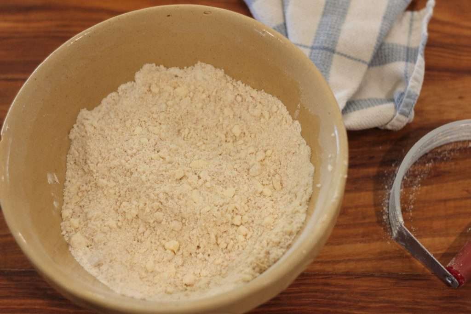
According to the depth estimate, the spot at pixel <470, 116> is 625 mm from the camera.
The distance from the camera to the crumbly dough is 553 mm.
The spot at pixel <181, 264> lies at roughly 530 mm from the camera.
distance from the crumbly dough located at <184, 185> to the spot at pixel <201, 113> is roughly 64 mm
